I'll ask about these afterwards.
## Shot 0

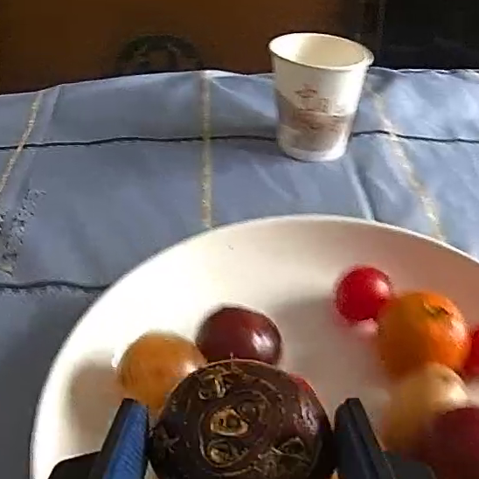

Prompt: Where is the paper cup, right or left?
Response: right

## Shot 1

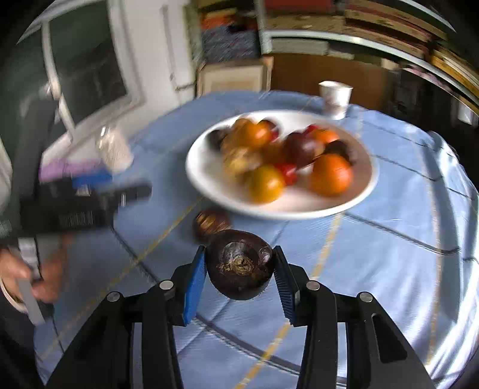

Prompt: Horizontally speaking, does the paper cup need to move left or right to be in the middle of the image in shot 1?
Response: left

